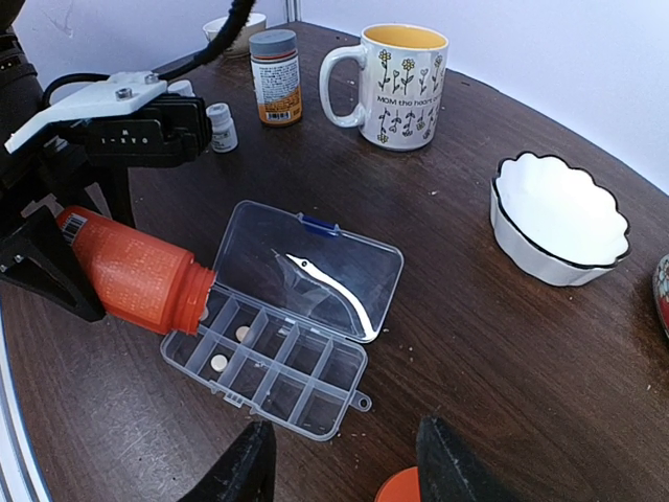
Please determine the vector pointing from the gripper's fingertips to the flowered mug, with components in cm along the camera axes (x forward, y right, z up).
(21.0, 5.2, 20.7)

